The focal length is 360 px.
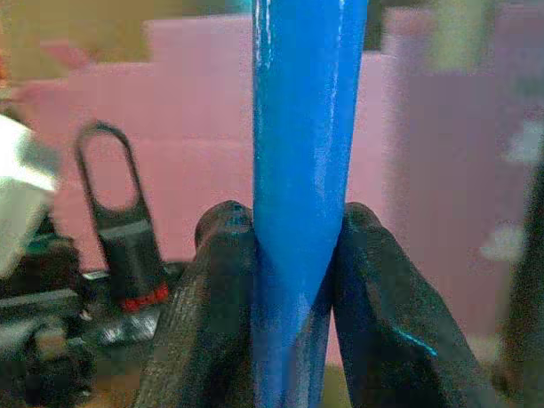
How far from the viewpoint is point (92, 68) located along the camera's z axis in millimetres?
391

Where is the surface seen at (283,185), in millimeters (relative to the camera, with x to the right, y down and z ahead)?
(2, -4, 71)

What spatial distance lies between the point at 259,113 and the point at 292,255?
3.0 centimetres

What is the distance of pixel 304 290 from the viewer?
0.259 feet

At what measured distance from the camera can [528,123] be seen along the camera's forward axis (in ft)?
1.023

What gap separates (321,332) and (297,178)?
0.042 m

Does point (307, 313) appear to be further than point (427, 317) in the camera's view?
Yes

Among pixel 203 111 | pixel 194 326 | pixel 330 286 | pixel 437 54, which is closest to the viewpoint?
pixel 194 326

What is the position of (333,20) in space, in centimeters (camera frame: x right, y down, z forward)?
(1.0, -3.1, 6.1)

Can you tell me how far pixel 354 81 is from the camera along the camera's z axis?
67mm

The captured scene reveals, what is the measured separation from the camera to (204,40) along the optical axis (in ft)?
1.157

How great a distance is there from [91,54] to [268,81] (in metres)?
0.402

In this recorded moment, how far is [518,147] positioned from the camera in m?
0.320

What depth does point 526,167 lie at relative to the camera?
1.063ft

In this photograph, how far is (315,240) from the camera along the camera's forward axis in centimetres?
7.4

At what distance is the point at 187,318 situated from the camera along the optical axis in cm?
5.9

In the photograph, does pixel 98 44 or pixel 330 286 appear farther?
pixel 98 44

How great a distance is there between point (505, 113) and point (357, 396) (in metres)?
0.330

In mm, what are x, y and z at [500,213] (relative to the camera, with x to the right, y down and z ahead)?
(217, 9, 343)

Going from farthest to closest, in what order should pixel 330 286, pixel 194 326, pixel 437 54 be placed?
pixel 437 54, pixel 330 286, pixel 194 326

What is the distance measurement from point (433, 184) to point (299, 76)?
0.323m

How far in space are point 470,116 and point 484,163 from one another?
46 millimetres

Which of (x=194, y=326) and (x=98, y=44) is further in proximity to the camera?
(x=98, y=44)
